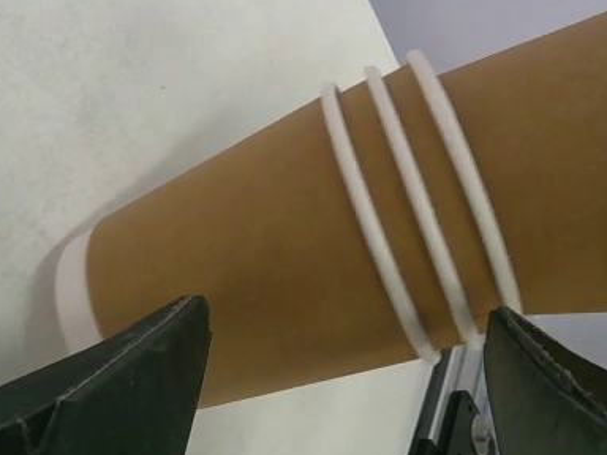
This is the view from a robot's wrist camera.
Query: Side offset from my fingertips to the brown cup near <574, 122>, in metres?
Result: right: 0.05
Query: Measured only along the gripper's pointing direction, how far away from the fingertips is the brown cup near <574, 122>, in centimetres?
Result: 2
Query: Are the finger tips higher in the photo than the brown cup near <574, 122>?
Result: no
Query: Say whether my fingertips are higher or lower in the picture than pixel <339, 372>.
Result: higher
